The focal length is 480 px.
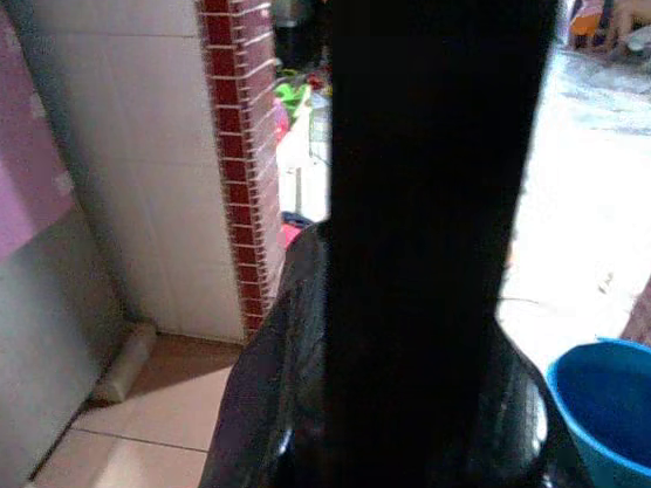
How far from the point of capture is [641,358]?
2.782 ft

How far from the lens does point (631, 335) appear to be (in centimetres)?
110.6

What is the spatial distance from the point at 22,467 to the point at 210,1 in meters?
0.839

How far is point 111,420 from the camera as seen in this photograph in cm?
102.0

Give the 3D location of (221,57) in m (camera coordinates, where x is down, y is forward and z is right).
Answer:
(-0.306, 0.790, -0.170)

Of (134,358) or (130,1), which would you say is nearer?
(130,1)

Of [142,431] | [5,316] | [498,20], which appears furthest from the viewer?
[142,431]

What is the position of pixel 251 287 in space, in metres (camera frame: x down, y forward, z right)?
(0.096, 1.070, -0.165)

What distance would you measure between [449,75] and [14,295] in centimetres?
89.8

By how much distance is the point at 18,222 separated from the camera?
30.29 inches

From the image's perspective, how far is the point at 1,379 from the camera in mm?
779

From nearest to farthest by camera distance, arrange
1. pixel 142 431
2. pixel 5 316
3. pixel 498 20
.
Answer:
pixel 498 20, pixel 5 316, pixel 142 431

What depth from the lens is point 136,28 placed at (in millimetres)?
799

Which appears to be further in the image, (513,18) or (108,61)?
(108,61)

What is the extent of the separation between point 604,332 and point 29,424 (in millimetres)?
1274

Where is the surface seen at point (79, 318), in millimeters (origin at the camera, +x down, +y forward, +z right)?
(146, 944, -480)

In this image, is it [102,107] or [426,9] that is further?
[102,107]

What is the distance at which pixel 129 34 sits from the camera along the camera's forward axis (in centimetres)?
80.8

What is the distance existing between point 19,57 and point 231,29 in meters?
0.330

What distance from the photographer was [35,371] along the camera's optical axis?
84.6 cm

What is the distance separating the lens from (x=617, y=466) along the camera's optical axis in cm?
70.3

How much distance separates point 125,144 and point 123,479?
0.642 meters

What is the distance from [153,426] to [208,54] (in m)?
0.745
